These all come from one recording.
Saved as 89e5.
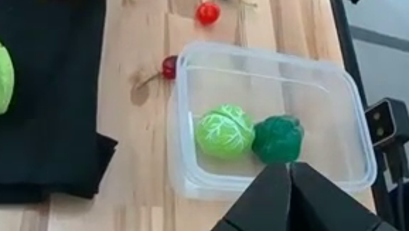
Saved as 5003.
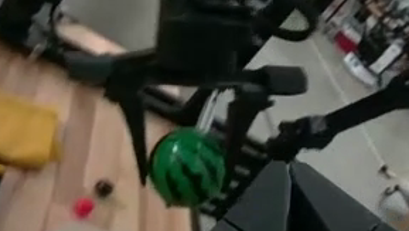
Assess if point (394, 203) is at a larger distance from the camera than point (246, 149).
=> yes
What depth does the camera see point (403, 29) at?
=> Approximately 4.890 m.
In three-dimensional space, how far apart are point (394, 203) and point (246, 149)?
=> I'd say 3.169 m.
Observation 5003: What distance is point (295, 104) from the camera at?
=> Estimated at 3.884 m.
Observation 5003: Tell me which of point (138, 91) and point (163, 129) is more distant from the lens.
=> Point (163, 129), by depth.
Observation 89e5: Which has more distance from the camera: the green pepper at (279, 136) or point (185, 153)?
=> That's the green pepper at (279, 136).
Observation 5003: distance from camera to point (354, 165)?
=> Roughly 3.848 m from the viewpoint.
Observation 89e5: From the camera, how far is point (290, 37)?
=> 0.541 m, roughly.
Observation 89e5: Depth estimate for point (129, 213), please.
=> Estimated at 0.384 m.
